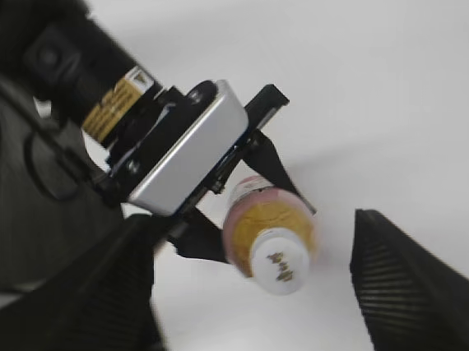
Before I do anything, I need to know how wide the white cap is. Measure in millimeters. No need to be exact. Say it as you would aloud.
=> Twenty-eight millimetres
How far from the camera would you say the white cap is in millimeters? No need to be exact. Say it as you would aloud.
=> One hundred ninety-three millimetres
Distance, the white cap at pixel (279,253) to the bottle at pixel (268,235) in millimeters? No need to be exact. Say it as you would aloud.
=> Fourteen millimetres
